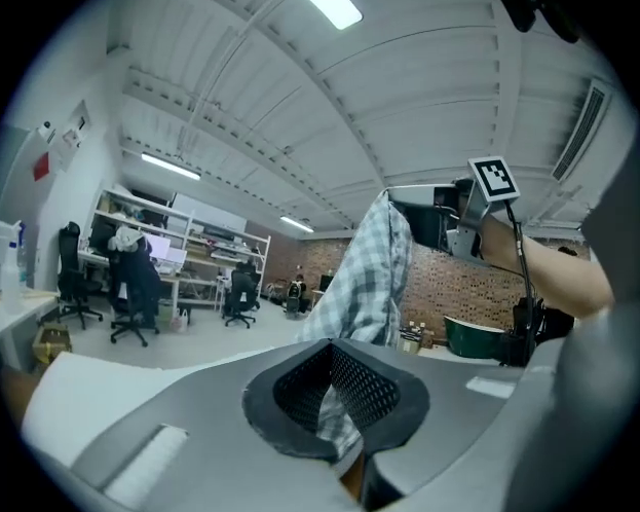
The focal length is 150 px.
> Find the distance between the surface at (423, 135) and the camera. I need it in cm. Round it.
136 cm
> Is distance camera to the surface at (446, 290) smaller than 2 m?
no
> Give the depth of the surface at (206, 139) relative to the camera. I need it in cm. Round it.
183 cm
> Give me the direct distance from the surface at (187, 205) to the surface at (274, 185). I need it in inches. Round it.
146 in
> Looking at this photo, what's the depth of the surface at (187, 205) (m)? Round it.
4.22 m
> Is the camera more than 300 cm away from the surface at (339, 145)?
no
